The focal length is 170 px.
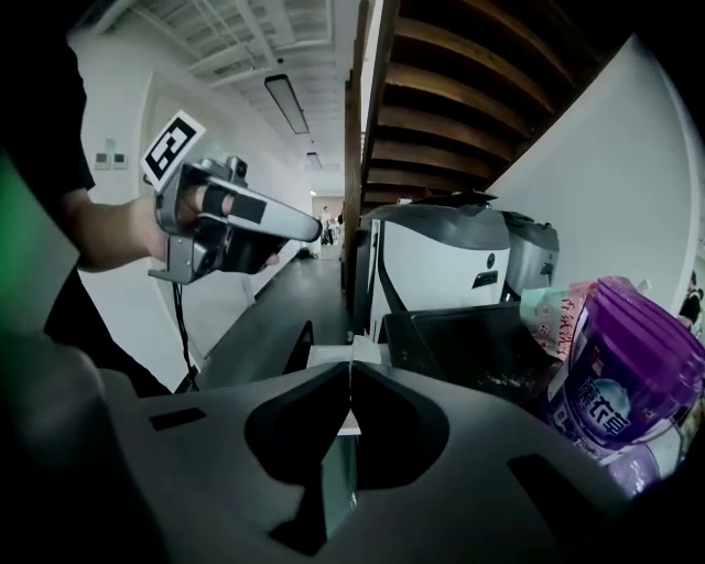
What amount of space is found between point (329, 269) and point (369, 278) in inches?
97.66

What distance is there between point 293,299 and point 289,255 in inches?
72.82

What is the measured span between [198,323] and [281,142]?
3293 mm

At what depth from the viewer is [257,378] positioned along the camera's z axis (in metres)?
0.975

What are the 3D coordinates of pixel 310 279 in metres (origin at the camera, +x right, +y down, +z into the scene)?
(-0.664, -0.008, 2.731)

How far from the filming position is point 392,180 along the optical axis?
1.351 meters

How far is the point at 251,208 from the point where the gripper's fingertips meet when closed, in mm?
132

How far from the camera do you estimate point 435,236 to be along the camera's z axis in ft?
1.422

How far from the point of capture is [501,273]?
19.76 inches

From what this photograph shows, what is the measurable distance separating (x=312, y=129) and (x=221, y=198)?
11.204 feet

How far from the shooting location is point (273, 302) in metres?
1.994

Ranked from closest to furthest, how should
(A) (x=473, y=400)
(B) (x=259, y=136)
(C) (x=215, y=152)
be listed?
(A) (x=473, y=400), (C) (x=215, y=152), (B) (x=259, y=136)

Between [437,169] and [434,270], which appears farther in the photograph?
[437,169]

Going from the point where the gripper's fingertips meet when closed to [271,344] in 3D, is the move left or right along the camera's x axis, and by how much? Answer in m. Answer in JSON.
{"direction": "left", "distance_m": 0.673}

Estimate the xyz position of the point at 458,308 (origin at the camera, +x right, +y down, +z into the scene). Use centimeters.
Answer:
(24.7, 6.6, 33.3)

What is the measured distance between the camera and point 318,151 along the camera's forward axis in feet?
10.756

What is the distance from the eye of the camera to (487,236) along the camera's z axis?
42.3 cm

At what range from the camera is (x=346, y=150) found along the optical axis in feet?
4.142

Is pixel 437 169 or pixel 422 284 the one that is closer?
pixel 422 284

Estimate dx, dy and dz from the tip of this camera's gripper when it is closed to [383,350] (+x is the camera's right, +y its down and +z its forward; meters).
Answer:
(0.073, 0.084, 0.195)

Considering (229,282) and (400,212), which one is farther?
(229,282)

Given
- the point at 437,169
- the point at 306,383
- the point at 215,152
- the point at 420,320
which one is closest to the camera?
the point at 306,383

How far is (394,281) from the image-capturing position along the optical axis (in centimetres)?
59.2

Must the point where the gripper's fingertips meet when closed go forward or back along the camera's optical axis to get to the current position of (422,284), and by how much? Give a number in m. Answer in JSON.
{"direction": "forward", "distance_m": 0.394}

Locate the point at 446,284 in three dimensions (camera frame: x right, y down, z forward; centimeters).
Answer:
(29.5, 1.5, 46.2)

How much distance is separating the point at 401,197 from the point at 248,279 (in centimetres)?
198.6

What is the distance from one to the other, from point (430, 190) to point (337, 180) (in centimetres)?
354.0
